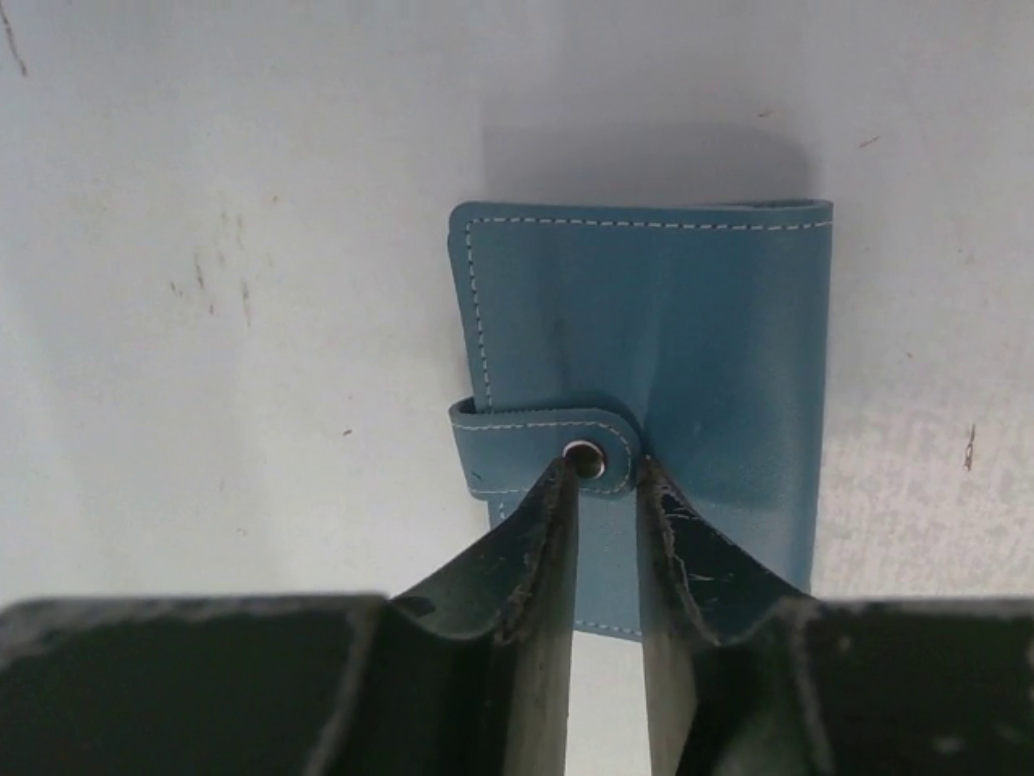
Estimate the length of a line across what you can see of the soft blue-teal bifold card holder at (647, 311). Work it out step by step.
True size ≈ 8.0 cm
Edges: (452, 420), (820, 418)
Size in the image = √((820 − 452)² + (420 − 418)²) = 368 px
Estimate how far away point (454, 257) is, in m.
0.143
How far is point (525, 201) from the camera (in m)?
0.148
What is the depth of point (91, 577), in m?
0.245
